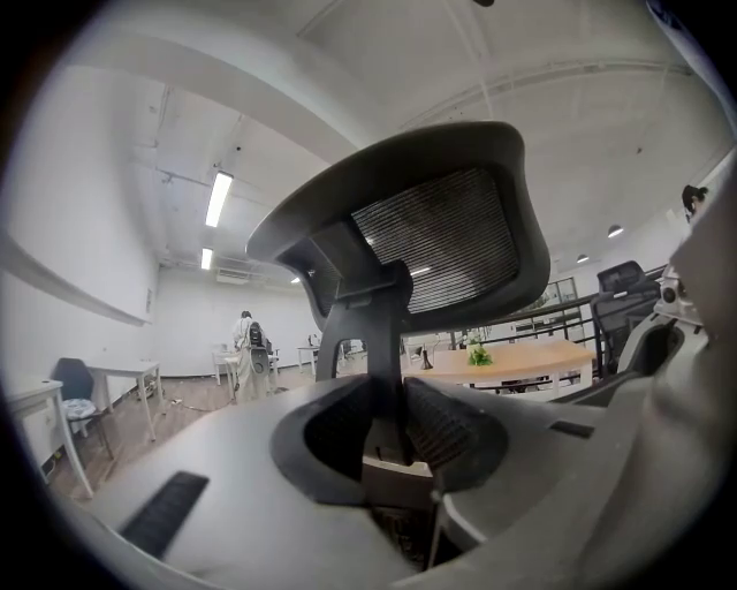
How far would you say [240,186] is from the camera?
6.398ft

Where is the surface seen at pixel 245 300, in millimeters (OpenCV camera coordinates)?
(-3902, 261, 4360)

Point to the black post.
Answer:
(386, 335)

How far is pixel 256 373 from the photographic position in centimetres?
200.6

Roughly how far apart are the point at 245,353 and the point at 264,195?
2.433m

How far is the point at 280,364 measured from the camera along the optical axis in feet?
15.489

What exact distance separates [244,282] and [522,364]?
5.842 meters

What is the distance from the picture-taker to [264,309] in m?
4.738

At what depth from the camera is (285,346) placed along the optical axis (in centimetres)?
498.9

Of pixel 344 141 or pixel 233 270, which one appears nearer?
pixel 344 141

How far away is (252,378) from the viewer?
76.57 inches

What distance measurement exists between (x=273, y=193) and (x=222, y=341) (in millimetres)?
4079

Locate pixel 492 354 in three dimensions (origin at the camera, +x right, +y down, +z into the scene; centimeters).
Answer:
(86.5, 48.1, 114.0)

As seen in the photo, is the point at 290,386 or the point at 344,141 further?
the point at 290,386

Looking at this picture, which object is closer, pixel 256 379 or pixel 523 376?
pixel 523 376

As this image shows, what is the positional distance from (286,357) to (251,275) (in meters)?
2.733

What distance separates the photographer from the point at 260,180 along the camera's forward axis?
6.525 ft

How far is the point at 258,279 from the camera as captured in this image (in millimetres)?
4570
